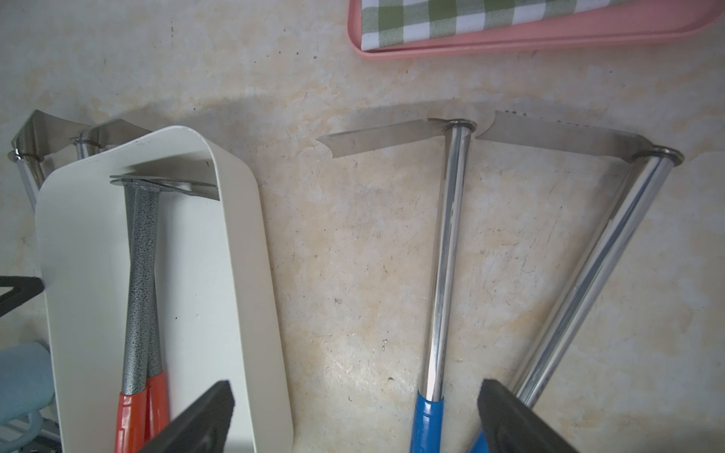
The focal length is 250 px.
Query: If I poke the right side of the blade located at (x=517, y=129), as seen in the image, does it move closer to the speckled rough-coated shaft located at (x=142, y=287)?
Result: yes
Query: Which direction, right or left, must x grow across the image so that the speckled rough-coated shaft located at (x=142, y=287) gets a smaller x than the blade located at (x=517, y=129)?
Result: right
